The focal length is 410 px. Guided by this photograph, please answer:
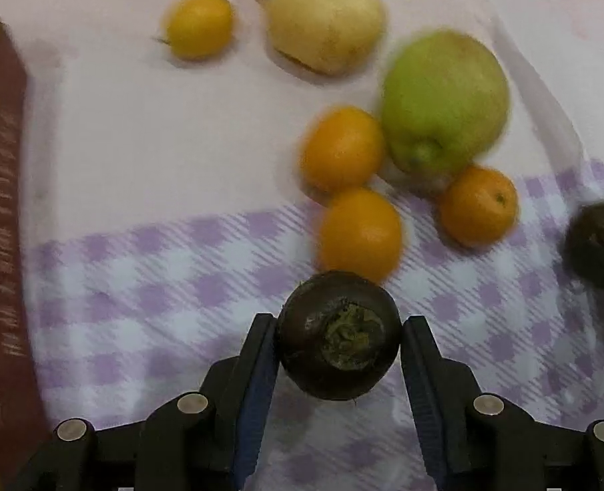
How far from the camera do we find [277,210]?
18.0 centimetres

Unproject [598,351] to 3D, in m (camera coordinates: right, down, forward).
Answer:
(0.158, 0.061, 0.174)

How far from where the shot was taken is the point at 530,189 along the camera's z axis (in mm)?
201

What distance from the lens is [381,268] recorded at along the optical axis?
0.499ft

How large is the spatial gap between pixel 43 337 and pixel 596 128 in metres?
0.350

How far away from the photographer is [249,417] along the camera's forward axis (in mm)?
83

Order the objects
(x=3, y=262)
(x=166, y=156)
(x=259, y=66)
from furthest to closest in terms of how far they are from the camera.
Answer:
(x=259, y=66) → (x=166, y=156) → (x=3, y=262)

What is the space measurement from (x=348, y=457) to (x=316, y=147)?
0.127m

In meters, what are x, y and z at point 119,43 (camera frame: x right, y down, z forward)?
(-0.110, -0.115, 0.202)

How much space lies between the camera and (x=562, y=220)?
19.7 cm

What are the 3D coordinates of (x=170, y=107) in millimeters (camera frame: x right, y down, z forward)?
(-68, -68, 191)

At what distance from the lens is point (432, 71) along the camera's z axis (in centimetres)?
14.6

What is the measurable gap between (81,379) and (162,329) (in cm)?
4.3

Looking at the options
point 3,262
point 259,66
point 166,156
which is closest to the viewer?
point 3,262

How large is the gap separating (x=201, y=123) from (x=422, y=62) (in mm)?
107

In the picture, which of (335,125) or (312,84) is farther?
(312,84)

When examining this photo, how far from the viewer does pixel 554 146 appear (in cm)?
20.6

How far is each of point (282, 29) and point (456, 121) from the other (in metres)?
0.099

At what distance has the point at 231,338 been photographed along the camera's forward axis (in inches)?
6.28

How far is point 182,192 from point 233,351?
0.073m

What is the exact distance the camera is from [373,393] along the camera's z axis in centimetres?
15.8

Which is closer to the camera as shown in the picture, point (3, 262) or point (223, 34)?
point (3, 262)
